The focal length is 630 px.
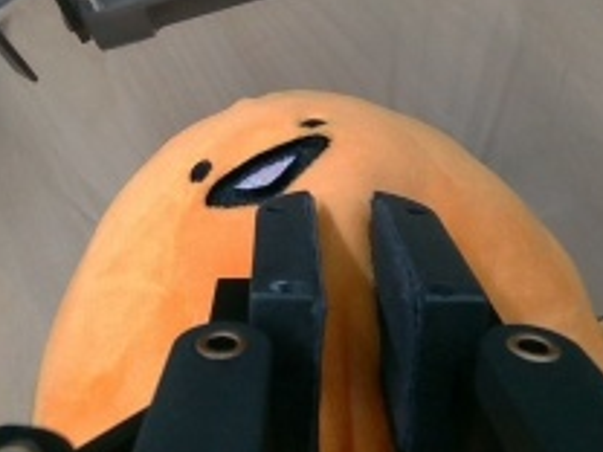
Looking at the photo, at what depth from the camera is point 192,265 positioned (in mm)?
110

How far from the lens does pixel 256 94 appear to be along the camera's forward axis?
0.29 meters

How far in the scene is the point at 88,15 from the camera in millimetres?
166

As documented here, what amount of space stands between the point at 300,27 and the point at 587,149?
140 mm

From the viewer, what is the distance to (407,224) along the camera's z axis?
9.4 cm

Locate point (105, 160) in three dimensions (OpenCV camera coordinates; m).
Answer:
(-0.090, -0.030, 0.284)

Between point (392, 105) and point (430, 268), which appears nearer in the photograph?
point (430, 268)

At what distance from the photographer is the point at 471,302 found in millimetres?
75

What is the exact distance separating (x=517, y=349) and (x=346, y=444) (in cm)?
2.8

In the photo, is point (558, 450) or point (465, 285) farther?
point (465, 285)

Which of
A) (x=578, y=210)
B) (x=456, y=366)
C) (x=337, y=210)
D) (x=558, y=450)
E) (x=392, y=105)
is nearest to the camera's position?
(x=558, y=450)

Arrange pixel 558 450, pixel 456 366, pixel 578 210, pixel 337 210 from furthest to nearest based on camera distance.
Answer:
pixel 578 210 → pixel 337 210 → pixel 456 366 → pixel 558 450

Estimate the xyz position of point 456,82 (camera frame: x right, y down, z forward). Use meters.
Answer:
(0.068, -0.064, 0.280)

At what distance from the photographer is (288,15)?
1.005 ft

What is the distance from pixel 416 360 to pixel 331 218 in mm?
39

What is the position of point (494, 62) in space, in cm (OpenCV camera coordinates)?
(8.6, -7.4, 28.2)

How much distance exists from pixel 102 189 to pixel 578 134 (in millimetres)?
205

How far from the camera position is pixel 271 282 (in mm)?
77

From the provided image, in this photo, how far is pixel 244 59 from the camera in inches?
11.75

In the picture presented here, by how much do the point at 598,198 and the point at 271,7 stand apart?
17.5 cm

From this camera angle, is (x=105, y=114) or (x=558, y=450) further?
(x=105, y=114)

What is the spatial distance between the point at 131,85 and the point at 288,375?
254 mm

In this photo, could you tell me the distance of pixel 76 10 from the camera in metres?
0.16
